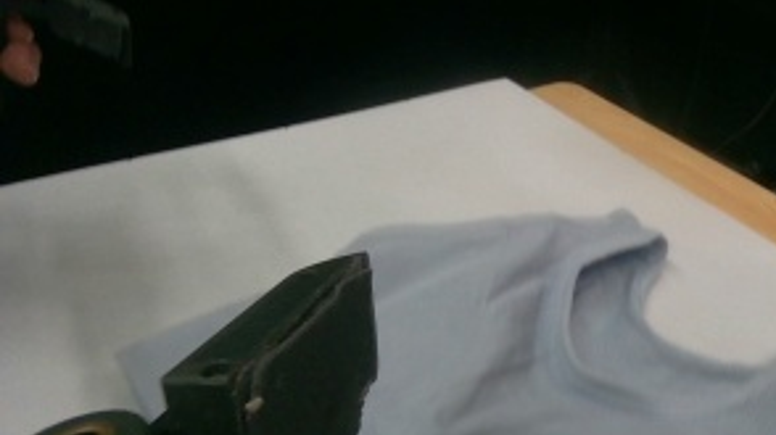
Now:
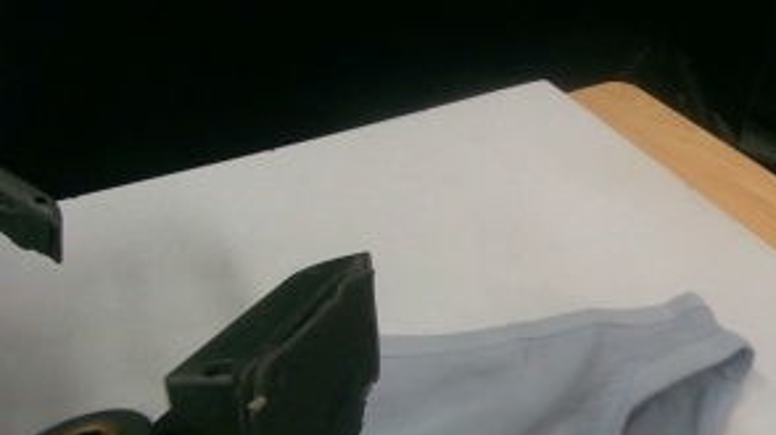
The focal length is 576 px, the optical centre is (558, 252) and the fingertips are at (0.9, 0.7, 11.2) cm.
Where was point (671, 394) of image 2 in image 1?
[609, 274]
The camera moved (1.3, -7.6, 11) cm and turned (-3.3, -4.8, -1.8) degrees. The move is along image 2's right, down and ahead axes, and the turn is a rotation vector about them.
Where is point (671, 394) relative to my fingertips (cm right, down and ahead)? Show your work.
Match in image 1: (609, 274)
Lens distortion: small
With the camera's turn undone = (609, 274) rotated by (3.3, 4.8, 1.8) degrees = (658, 243)
Disparity in y = 243 − 394 = -151 px
Pixels from centre = 243 − 252 = -9 px
Depth = (focal length × move down − pixels from centre × move ahead) ÷ disparity = (576 × (-7.6) − (-9) × 11) ÷ (-151) = (-4377.6 − (-99)) ÷ (-151) = -4278.6 ÷ (-151) = 28.3 cm
Right of the camera = (x − centre x) × depth ÷ focal length = (671 − 558) × 28.3 ÷ 576 = 5.6 cm
Down from the camera = (y − centre y) × depth ÷ focal length = (394 − 252) × 28.3 ÷ 576 = 7.0 cm
From the fingertips = (right, down, depth) − fingertips = (5.6, 7.0, 28.3) − (0.9, 0.7, 11.2) = (4.7, 6.3, 17.1) cm
Between the fingers? no
